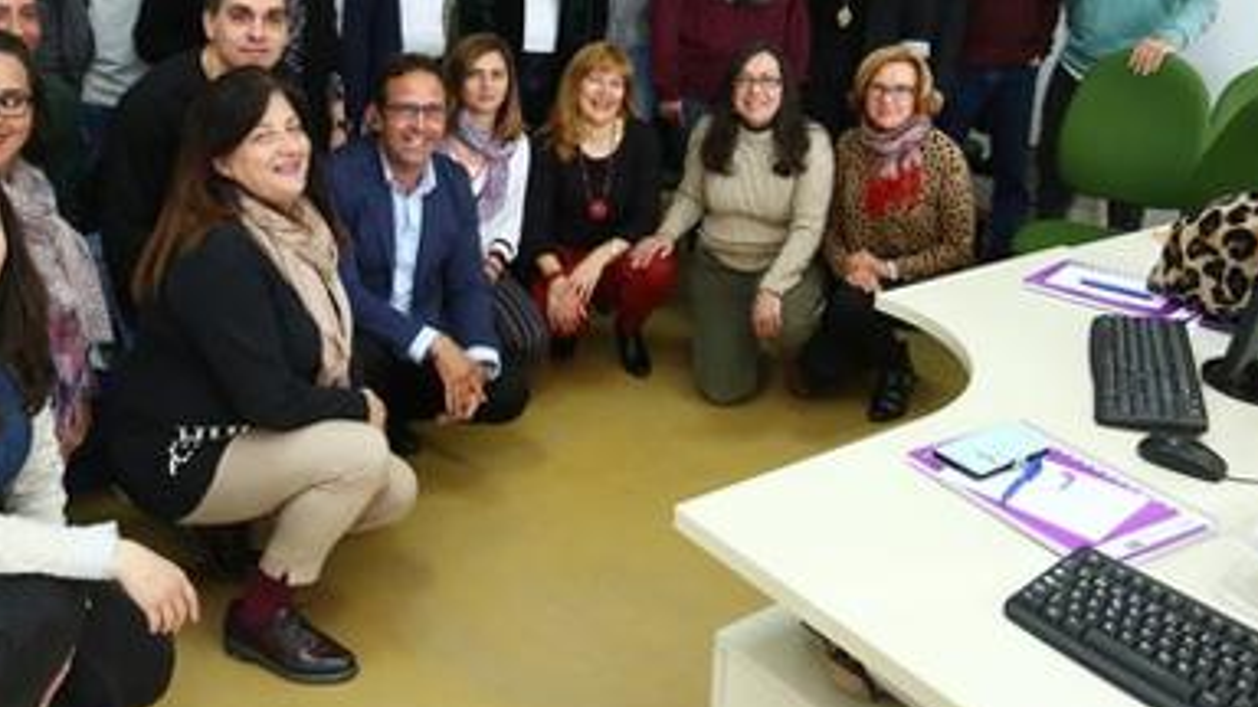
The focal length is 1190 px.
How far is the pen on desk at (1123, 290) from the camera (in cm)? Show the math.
Edge pixels: (1083, 279), (1153, 300)
Physical span ≈ 14.1 cm
Span in pixels = √((1153 − 1083)² + (300 − 279)²) = 73 px
Depth = focal length × physical span ÷ span in pixels = 1190 × 14.1 ÷ 73 = 229.8 cm
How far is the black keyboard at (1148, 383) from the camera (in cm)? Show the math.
Edge pixels: (1149, 316), (1149, 434)
Physical span ≈ 18.1 cm
Span in pixels = 434 − 316 = 118 px
Depth = focal length × physical span ÷ span in pixels = 1190 × 18.1 ÷ 118 = 182.5 cm
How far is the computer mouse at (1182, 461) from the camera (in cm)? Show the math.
Edge pixels: (1138, 442), (1228, 470)
Physical span ≈ 12.6 cm
Span in pixels = √((1228 − 1138)² + (470 − 442)²) = 94 px
Depth = focal length × physical span ÷ span in pixels = 1190 × 12.6 ÷ 94 = 159.5 cm
